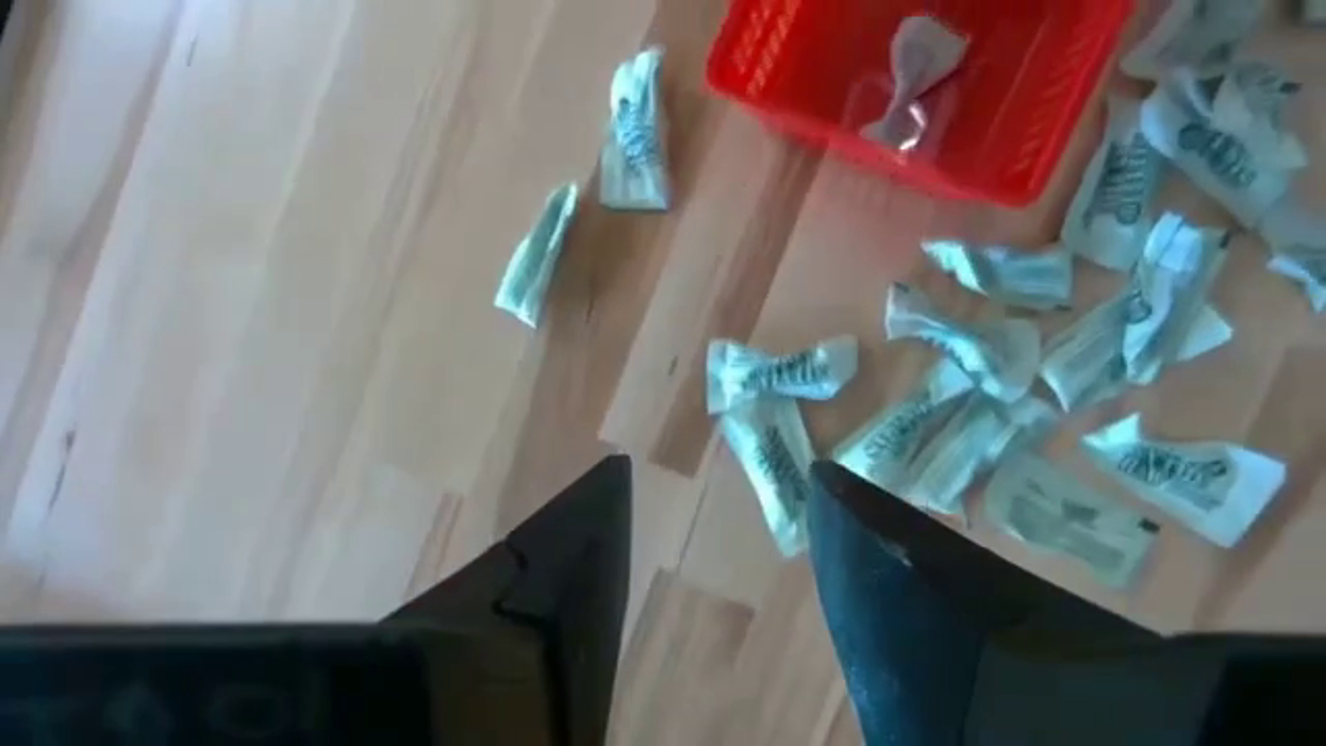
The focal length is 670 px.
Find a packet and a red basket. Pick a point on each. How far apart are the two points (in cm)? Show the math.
Packet: pixel (1208, 483), depth ≈ 24.1 cm
Red basket: pixel (798, 50), depth ≈ 26.2 cm
Gap across the image ≈ 22.1 cm
Depth gap = 26.2 - 24.1 = 2.1 cm
Straight-line distance = √(gap across the image² + depth gap²) = √(22.1² + 2.1²) = 22.2 cm
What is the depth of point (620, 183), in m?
0.278
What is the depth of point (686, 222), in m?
0.275
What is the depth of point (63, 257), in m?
0.328
